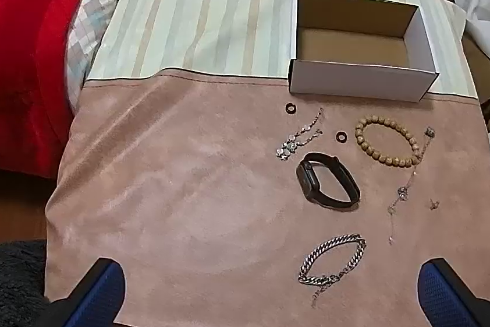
> Tell me if the black wristband would slide into a 17cm opening without touching the sides. (Y/N)
Y.
> Estimate, in the real 3D scene, the distance from the black wristband near (x=306, y=174) to the striped cloth near (x=206, y=24). Roughly is fine.
Approximately 27cm.
